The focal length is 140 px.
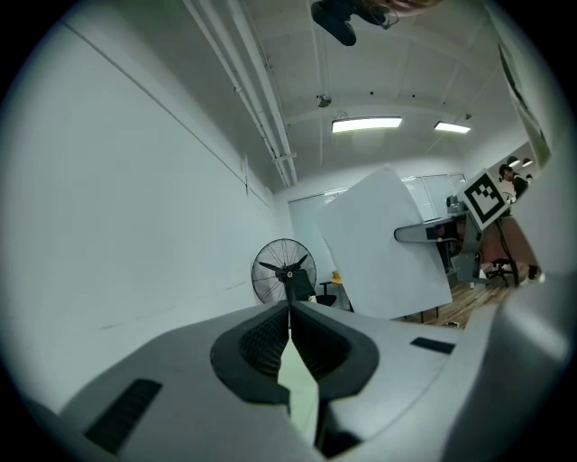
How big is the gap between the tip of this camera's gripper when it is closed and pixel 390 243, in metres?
0.208

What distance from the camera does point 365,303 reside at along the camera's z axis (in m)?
0.240

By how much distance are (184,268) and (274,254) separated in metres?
0.948

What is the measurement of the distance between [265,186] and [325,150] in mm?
1626

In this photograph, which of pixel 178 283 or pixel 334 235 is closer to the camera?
pixel 334 235

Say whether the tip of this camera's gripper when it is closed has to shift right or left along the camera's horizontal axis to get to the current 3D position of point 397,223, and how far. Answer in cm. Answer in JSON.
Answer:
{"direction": "right", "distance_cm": 18.7}

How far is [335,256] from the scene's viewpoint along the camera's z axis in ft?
0.947

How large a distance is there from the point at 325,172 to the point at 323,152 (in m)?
0.517

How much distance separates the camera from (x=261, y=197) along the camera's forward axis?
202.8 centimetres

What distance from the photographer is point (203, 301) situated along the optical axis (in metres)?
0.625

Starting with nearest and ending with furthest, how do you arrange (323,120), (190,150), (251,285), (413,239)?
(413,239) → (190,150) → (251,285) → (323,120)

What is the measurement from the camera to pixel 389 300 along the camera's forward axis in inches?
8.22

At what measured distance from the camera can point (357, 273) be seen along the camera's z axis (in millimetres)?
257

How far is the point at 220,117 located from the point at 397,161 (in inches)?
135.15

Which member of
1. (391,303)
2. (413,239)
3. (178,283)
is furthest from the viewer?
(178,283)

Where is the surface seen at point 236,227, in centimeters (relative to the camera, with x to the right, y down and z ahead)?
(-46.5, -3.7, 117.7)

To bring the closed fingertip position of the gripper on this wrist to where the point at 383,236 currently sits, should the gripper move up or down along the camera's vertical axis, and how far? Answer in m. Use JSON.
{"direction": "up", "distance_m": 0.044}

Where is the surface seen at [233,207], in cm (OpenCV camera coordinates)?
(-50.3, -21.8, 117.6)

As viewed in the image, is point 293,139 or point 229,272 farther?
point 293,139

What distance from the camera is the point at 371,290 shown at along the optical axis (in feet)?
0.766

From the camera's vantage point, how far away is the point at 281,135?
59.83 inches

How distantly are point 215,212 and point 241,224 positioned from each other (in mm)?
367

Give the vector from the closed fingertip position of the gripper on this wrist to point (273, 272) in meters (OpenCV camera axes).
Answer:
(-0.172, 0.401, 1.356)

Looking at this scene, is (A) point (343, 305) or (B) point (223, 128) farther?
(A) point (343, 305)

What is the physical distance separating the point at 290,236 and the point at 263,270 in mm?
1435

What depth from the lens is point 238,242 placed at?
1154 mm

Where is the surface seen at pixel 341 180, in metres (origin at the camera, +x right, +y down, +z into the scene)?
(1.091, -1.077, 2.615)
